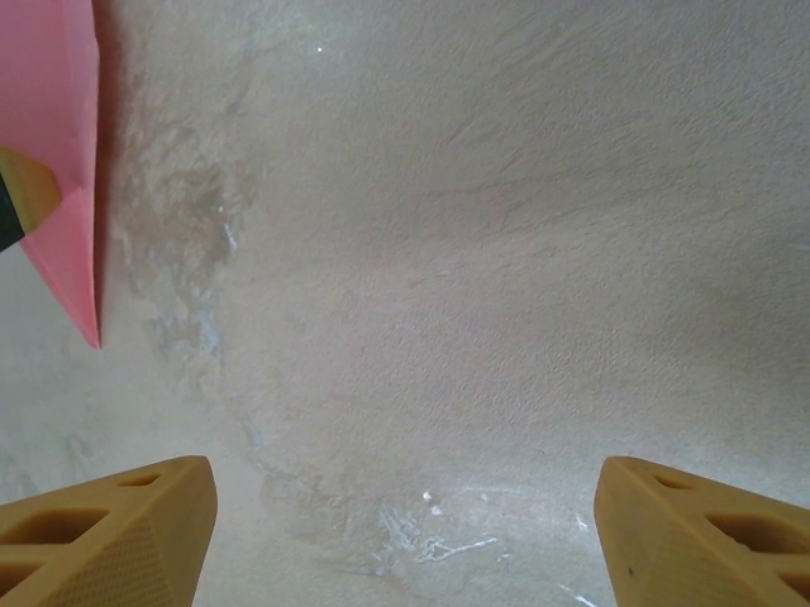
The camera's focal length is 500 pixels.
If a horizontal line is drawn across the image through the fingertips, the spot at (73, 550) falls below it.
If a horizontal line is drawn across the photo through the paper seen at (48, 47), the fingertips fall below it.
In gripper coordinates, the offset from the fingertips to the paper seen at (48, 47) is 0.16 m to the left, 0.07 m up and 0.18 m forward.
